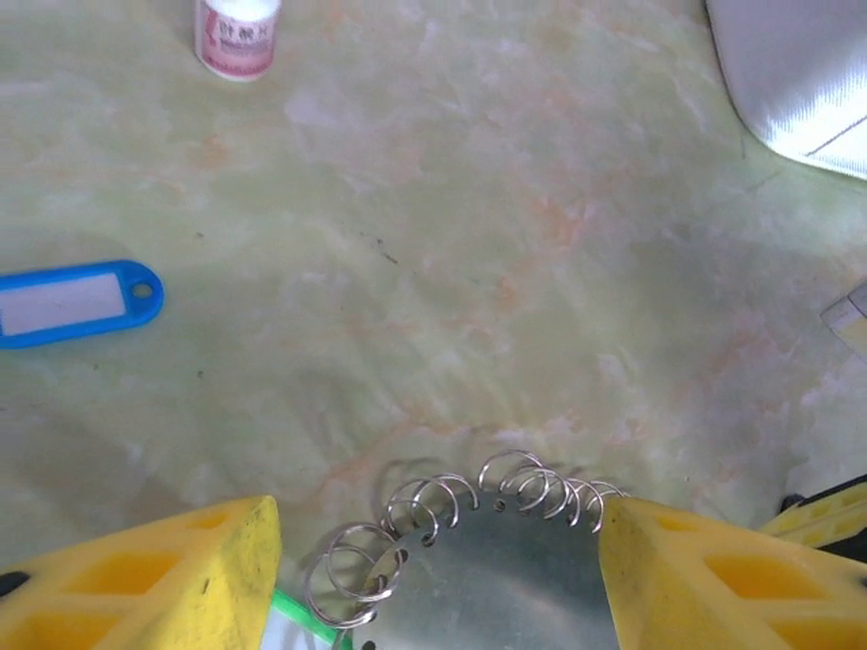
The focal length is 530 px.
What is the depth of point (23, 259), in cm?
15.6
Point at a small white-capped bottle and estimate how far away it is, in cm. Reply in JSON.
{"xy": [236, 30], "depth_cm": 18.0}
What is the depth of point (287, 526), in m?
0.161
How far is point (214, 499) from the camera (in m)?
0.156
